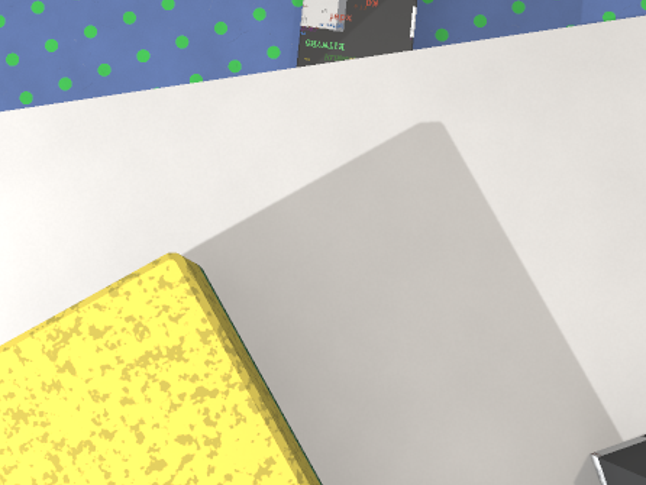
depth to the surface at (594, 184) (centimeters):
34.5
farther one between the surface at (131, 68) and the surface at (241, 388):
surface at (131, 68)
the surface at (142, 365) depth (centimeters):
30.5
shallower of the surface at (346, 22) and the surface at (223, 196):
surface at (223, 196)
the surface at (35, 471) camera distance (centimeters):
30.4
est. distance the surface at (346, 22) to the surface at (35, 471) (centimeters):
39.1
